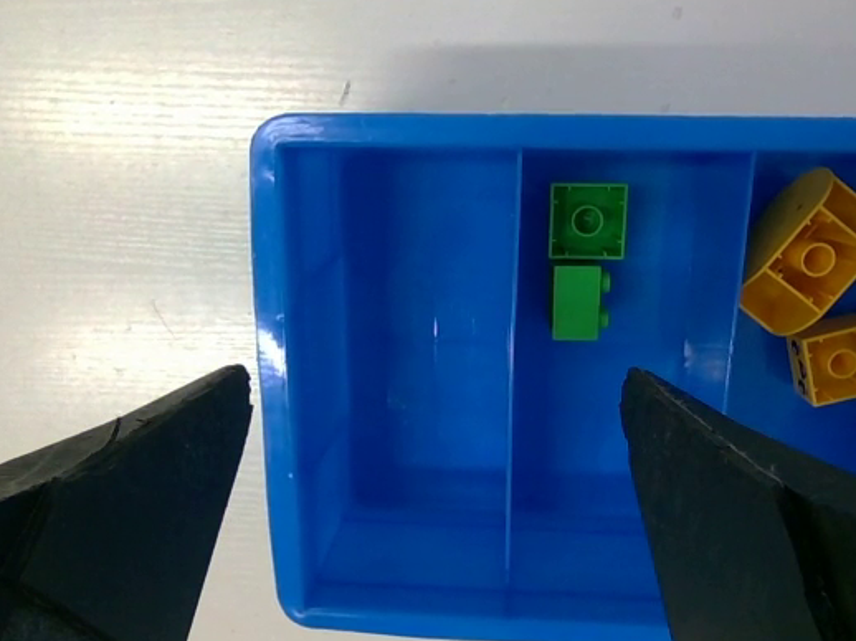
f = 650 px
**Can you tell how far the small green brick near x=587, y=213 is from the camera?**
27.5 cm

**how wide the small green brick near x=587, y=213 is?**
3.1 cm

